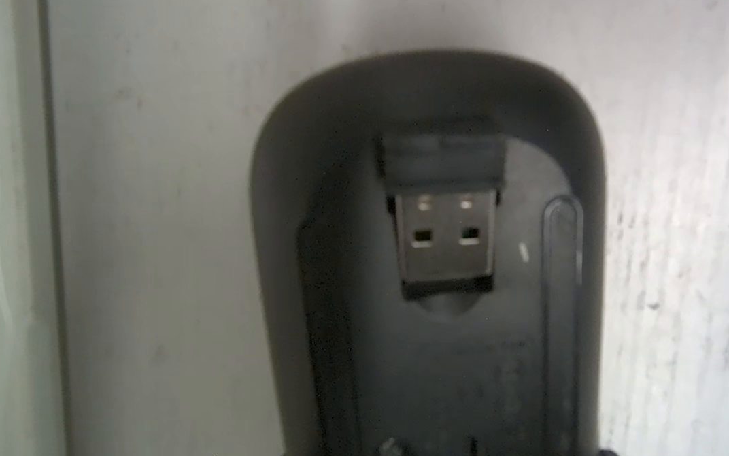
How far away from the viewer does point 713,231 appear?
0.252 ft

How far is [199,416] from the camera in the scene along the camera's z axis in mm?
109

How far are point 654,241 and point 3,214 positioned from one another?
0.130 meters

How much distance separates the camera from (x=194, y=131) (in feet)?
0.325

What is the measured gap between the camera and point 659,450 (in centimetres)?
8.5

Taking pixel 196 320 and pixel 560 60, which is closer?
pixel 560 60

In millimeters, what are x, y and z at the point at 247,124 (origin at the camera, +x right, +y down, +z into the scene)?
(-22, -19, 96)

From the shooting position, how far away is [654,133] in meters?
0.077

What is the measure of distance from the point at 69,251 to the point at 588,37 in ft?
0.366

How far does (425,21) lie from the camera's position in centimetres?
8.5

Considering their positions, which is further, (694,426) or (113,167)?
(113,167)

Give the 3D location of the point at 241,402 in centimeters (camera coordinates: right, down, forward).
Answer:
(-2.5, 3.5, 10.7)

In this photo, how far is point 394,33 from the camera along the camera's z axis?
0.283ft

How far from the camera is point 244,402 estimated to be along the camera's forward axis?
0.106 meters

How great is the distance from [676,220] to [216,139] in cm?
9.2

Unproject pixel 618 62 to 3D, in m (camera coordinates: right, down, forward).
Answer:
(0.047, -0.029, 0.077)

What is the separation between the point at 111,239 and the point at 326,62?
0.185ft

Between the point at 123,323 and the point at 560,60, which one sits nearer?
the point at 560,60

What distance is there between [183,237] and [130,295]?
17 millimetres

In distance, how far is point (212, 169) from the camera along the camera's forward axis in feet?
0.326
